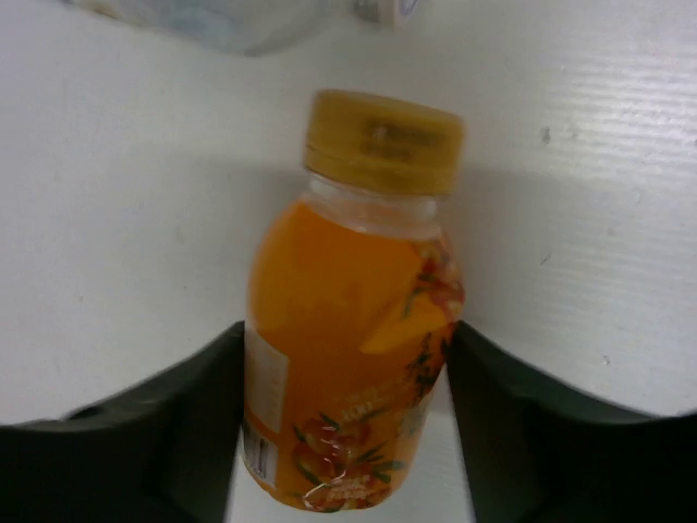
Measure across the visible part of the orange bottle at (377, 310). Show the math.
True size ≈ 5.6 cm
Edge pixels: (250, 279), (453, 330)
Size in pixels = √((453 - 250)² + (330 - 279)²) = 209 px
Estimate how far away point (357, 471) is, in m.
0.12
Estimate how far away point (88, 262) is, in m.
0.20
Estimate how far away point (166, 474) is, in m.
0.08
